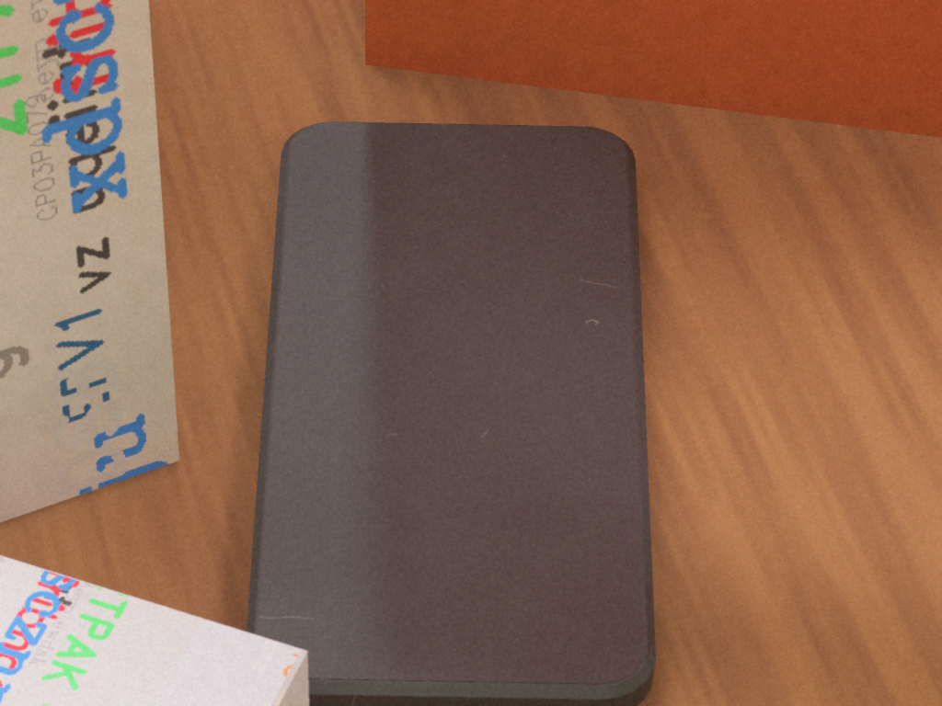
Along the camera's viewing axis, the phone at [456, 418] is five hundred eighty-eight millimetres out.
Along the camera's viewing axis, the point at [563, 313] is six hundred seven millimetres out.
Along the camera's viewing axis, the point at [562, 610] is five hundred fifty-seven millimetres out.
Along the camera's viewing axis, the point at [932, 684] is five hundred fifty-eight millimetres out.
